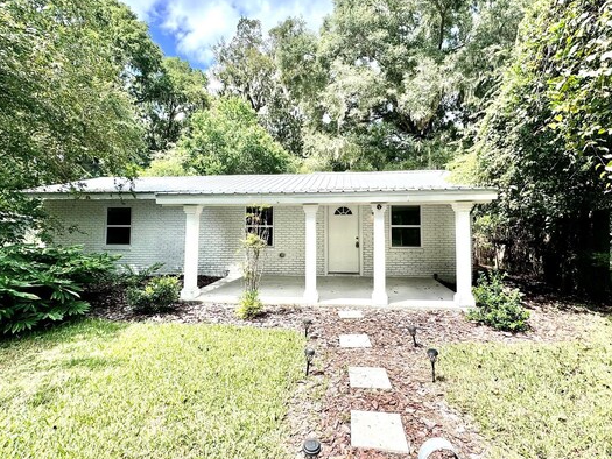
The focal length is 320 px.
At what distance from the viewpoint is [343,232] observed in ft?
33.2

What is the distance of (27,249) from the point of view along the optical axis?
6.74 meters

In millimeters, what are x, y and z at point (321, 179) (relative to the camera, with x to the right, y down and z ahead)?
(466, -1518, 9588)

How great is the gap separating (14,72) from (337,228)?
790 cm

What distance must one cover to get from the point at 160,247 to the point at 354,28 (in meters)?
15.2

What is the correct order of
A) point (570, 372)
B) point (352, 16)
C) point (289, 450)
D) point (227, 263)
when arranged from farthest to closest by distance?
point (352, 16), point (227, 263), point (570, 372), point (289, 450)

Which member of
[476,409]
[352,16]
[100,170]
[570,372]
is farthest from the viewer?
[352,16]

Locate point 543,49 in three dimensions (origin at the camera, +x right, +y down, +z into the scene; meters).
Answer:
(3.13, -2.38, 4.02)

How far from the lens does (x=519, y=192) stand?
24.9 ft

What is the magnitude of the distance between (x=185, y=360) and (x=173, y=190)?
4.92 metres

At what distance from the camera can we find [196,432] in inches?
118

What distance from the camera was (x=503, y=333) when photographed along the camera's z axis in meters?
5.49

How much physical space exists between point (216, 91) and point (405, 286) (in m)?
23.9

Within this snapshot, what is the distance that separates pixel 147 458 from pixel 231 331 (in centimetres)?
295

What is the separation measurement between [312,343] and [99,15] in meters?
8.62

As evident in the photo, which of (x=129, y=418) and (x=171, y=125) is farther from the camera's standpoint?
(x=171, y=125)

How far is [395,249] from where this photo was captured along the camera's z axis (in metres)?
10.0

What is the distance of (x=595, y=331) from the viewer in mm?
5663

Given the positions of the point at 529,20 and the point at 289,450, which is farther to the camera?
the point at 529,20

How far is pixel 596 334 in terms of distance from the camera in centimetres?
548

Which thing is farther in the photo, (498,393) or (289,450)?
(498,393)

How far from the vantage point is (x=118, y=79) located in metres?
7.83

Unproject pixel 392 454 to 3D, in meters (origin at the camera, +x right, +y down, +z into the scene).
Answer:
(0.71, 1.82, 2.72)
